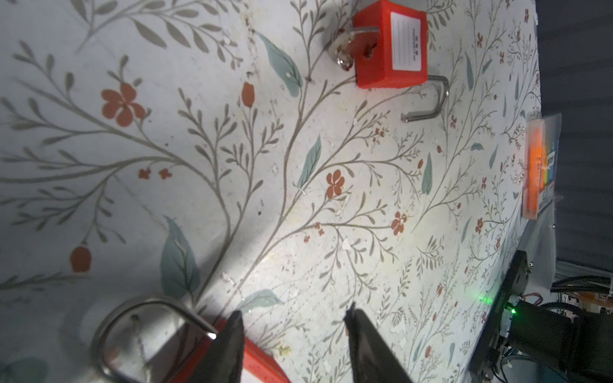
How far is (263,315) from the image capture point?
0.13 m

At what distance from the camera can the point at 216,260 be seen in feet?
0.36

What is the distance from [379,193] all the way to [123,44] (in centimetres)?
15.6

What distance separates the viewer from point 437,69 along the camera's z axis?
0.666 ft

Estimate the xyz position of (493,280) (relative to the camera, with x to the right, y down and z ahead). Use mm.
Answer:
(254, 112, 346)

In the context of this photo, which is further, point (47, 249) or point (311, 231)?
point (311, 231)

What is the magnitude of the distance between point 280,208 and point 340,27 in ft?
0.33

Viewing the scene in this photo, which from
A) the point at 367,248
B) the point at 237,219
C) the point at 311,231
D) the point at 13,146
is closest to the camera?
the point at 13,146

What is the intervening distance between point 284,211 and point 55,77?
0.319 feet

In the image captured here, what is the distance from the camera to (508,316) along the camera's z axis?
1.130ft

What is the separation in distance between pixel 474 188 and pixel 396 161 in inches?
5.86

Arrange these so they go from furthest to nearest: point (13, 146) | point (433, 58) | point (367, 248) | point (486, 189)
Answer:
point (486, 189)
point (433, 58)
point (367, 248)
point (13, 146)

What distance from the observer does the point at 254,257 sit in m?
0.12

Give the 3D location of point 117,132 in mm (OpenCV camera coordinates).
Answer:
(-66, -19, 82)

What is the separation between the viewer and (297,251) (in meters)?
0.14

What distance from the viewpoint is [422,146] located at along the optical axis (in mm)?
202

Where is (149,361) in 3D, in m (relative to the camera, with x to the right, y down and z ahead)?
(-0.063, 0.064, 0.096)

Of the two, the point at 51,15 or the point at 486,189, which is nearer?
the point at 51,15

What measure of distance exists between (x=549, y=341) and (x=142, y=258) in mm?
448

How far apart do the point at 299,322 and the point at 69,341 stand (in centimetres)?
10.1

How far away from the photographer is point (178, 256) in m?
0.10

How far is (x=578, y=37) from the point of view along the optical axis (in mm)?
369

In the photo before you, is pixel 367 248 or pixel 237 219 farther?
pixel 367 248
